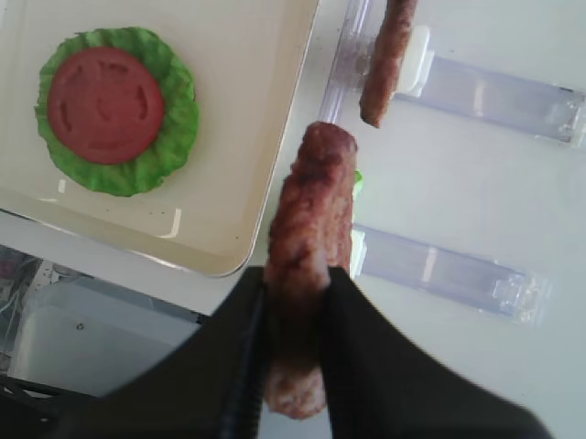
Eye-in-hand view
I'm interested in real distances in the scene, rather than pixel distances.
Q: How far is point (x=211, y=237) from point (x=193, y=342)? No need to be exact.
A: That's roughly 10 in.
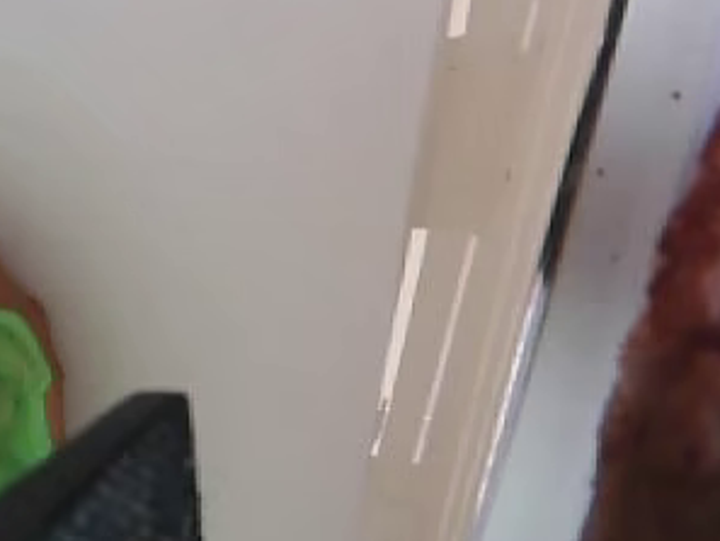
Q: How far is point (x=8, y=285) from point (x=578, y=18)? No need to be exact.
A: That's roughly 4 in.
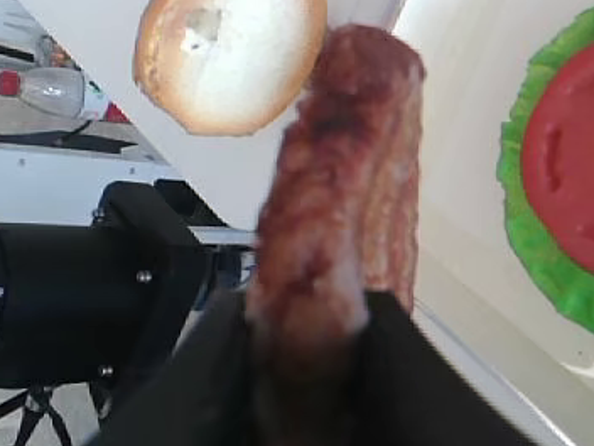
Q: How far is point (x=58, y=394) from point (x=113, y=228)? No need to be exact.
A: That's roughly 4 in.
